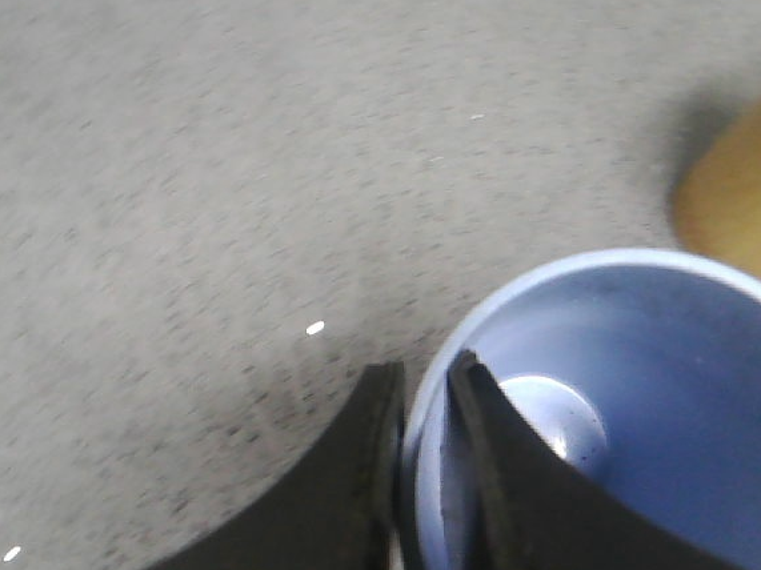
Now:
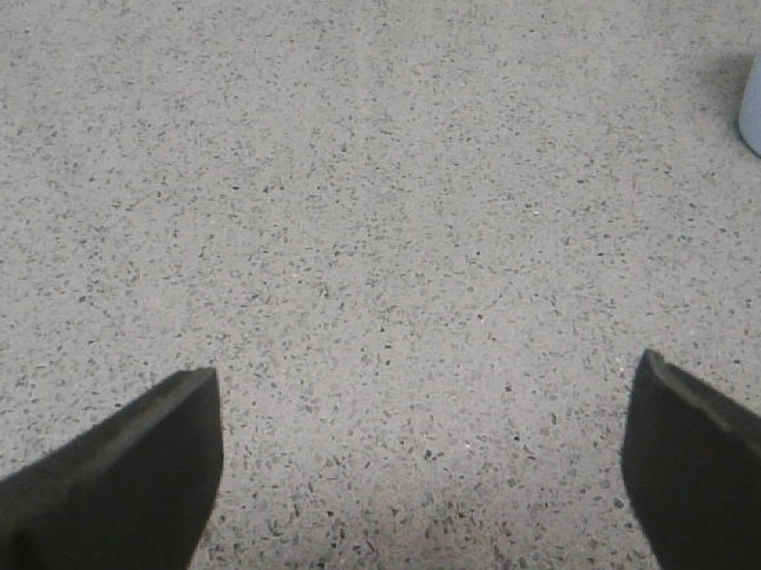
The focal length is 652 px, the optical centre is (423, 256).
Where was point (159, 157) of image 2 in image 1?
out of view
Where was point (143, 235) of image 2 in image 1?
out of view
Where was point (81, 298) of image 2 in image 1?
out of view
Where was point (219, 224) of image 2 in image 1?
out of view
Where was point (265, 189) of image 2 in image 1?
out of view
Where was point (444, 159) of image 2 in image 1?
out of view
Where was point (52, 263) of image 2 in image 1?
out of view
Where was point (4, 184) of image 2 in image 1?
out of view
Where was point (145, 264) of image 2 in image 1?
out of view
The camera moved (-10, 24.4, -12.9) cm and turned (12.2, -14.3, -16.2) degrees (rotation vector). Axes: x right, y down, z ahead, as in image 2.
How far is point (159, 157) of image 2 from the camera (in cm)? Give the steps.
Same point in image 1: out of view, so can't triangulate
Depth ≈ 31.3 cm
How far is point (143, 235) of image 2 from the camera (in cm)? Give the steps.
Same point in image 1: out of view, so can't triangulate
Depth ≈ 28.7 cm
